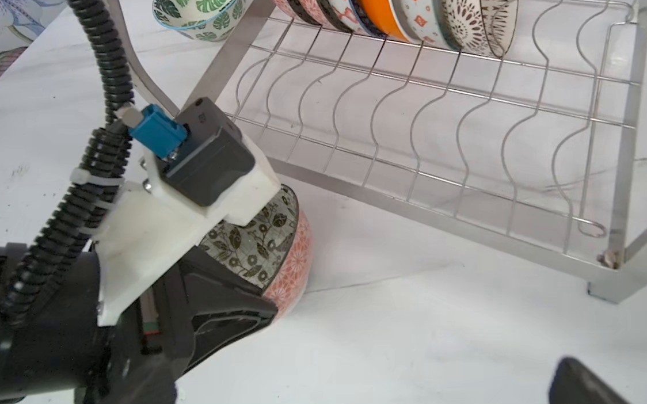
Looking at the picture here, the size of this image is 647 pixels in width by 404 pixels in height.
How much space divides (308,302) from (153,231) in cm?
18.9

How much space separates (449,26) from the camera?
1.010 ft

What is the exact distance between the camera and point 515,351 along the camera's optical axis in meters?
0.28

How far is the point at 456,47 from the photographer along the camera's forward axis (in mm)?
323

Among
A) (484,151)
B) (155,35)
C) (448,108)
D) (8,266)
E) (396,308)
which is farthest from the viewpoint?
(155,35)

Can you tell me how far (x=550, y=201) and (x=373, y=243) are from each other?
0.15 metres

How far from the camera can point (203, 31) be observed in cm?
46.0

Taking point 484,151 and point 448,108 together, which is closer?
point 484,151

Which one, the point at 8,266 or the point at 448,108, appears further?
the point at 448,108

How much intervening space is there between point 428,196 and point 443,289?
0.252ft

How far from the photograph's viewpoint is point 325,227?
1.172ft

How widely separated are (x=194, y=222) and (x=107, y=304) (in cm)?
4.7

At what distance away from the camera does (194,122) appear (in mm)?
167

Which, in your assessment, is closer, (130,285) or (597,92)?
(130,285)

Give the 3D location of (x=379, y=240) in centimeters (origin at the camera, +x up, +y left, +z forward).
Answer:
(-3.0, -5.0, 33.8)

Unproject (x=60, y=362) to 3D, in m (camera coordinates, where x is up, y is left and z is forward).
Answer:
(-0.057, 0.101, 0.168)

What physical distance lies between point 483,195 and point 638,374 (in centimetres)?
15.3

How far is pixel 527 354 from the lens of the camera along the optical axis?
0.27m

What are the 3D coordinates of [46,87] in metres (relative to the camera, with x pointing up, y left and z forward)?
(0.150, 0.379, 0.564)

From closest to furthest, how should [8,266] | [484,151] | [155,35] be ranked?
[8,266] → [484,151] → [155,35]

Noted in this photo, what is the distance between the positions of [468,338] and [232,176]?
0.22 m

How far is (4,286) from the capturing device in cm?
15.6

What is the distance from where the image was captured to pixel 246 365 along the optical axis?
0.33 meters
